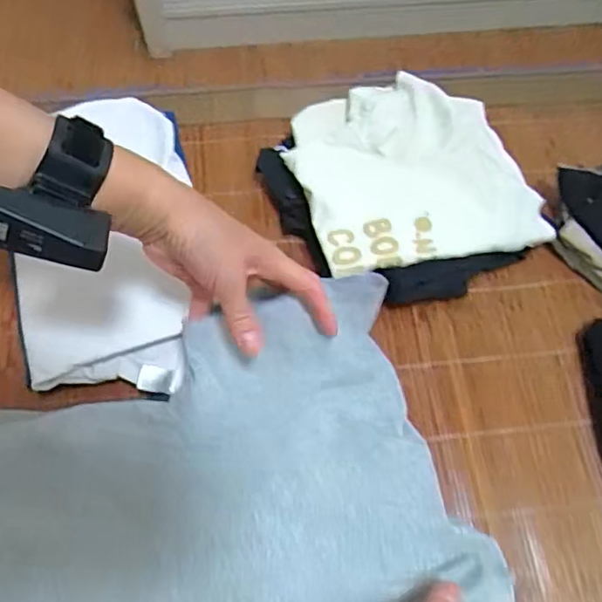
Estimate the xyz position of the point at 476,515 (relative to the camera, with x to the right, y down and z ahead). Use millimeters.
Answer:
(150, 183, 493)

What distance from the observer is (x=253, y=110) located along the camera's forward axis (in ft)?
2.17

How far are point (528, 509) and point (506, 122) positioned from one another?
0.45m

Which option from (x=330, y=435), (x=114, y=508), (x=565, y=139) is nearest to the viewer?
(x=114, y=508)

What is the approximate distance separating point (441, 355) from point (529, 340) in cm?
9.0

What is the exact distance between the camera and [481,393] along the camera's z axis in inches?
21.61

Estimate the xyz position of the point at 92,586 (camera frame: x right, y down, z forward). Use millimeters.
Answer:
(-147, 202, 407)

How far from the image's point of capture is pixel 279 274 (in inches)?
16.31

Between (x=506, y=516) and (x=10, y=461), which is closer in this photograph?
(x=10, y=461)

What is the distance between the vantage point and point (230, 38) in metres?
1.39

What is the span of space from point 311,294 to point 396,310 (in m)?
0.16

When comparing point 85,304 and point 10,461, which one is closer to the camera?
point 10,461

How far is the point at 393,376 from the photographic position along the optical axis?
529 millimetres

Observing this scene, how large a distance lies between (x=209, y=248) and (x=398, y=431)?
0.788 ft

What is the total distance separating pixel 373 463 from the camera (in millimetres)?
475

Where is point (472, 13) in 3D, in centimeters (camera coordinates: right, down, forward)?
(43.1, -72.2, 144.9)

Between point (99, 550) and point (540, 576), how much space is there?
348 mm

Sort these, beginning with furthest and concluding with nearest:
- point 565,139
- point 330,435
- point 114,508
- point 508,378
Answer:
1. point 565,139
2. point 508,378
3. point 330,435
4. point 114,508

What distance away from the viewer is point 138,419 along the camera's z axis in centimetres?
45.6

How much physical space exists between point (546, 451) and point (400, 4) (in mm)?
1223

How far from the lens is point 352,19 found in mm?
1406

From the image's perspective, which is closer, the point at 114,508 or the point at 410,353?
the point at 114,508

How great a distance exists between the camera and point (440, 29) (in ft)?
4.87
